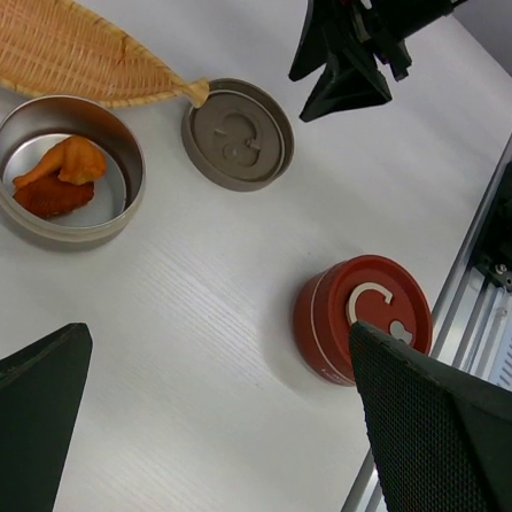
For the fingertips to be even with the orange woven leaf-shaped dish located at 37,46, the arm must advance 0.323 m.
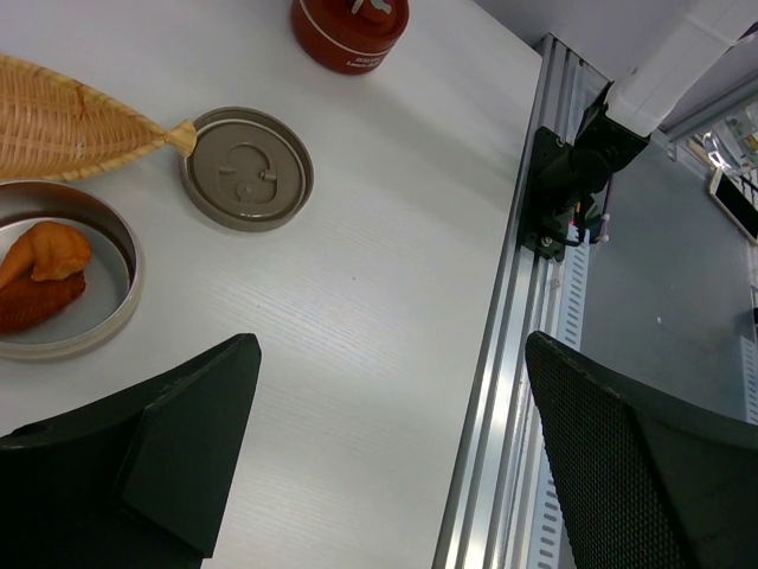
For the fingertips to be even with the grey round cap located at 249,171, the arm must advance 0.266 m.
